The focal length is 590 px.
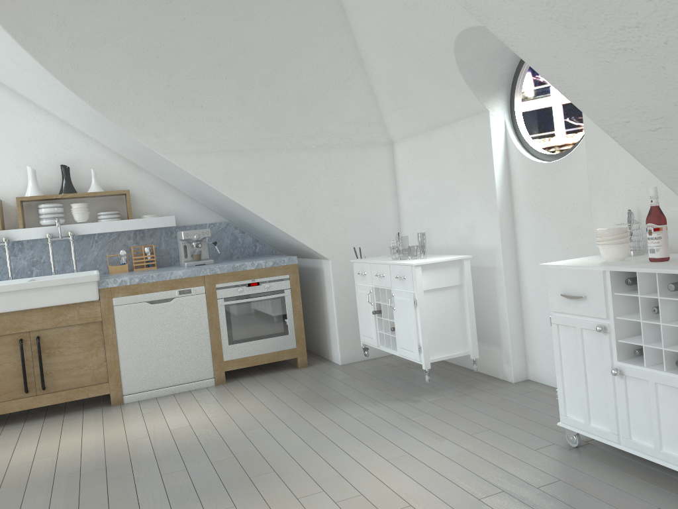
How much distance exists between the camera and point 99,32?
3.60 metres

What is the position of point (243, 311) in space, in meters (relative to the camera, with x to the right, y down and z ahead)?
(-0.79, 0.62, 4.87)

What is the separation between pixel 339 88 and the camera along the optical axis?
4545 millimetres

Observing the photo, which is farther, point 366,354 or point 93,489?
point 366,354

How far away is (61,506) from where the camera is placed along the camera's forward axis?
111 inches

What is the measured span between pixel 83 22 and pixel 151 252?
2450mm

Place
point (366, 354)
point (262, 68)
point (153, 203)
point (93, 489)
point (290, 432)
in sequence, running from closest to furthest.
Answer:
point (93, 489)
point (290, 432)
point (262, 68)
point (366, 354)
point (153, 203)

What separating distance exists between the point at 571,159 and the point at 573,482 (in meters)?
1.86

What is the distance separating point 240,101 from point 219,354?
6.64 ft

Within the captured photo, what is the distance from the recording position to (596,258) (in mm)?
2942

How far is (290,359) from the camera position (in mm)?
5431

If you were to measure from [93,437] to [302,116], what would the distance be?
9.01ft

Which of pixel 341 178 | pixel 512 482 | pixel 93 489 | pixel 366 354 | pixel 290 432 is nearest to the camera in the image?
pixel 512 482

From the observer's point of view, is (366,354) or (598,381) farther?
(366,354)

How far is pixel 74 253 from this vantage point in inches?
197

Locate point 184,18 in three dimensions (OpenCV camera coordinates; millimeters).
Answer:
(-969, -1365, 3680)

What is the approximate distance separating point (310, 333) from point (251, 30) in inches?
114

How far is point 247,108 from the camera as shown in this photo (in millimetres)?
4482

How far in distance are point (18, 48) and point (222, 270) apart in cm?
212

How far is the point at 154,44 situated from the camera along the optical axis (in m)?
3.81

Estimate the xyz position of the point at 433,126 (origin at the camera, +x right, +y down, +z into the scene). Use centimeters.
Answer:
(74, -86, 460)

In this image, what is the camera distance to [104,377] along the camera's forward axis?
445cm

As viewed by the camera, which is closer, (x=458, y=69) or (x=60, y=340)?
(x=458, y=69)
